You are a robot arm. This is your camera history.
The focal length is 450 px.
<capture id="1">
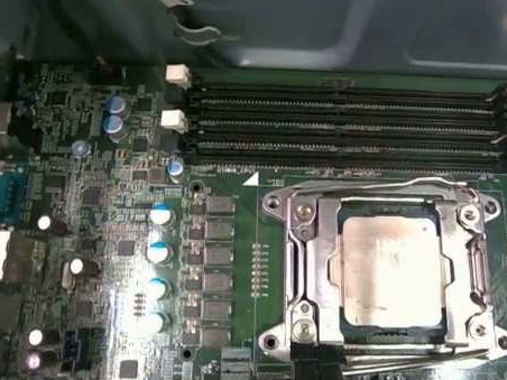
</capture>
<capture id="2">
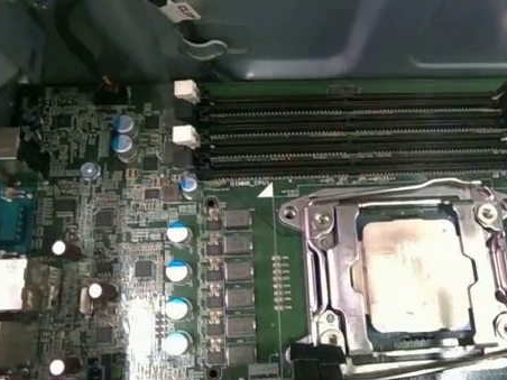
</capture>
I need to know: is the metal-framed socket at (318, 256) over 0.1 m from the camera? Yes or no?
Yes.
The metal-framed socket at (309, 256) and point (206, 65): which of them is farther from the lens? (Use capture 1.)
Point (206, 65).
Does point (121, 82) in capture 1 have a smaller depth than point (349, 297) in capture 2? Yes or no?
No.
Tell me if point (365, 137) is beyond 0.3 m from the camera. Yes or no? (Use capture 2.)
No.
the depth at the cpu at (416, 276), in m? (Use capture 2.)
0.171 m.
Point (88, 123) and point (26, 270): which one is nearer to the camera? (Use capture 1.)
Point (26, 270).
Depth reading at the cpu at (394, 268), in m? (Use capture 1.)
0.174 m.
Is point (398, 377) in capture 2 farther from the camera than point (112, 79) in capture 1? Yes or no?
No.
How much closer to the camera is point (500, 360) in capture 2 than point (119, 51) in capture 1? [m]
0.033 m.
